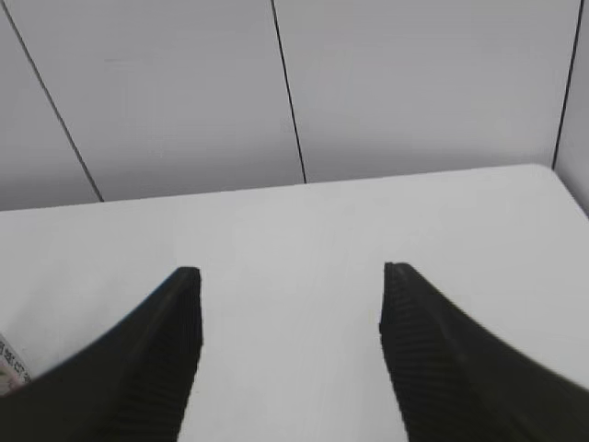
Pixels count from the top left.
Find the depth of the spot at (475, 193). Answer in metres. Approximately 0.665 metres.
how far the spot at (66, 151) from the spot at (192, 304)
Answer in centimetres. 77.8 centimetres
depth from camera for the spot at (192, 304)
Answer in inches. Estimated at 4.3 inches.
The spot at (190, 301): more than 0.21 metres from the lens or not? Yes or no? No.
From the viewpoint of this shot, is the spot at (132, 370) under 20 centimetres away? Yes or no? Yes.
